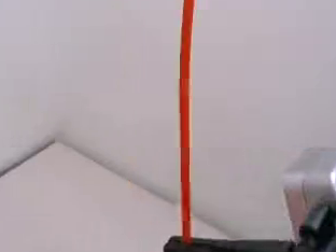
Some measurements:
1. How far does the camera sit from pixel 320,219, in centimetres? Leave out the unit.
18.9
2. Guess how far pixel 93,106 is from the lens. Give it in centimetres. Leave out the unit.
101.9
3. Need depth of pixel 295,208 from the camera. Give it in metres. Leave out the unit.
0.202
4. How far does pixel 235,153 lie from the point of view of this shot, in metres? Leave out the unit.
0.960
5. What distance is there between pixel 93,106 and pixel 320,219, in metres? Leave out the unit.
0.871
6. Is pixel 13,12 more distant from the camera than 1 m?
no
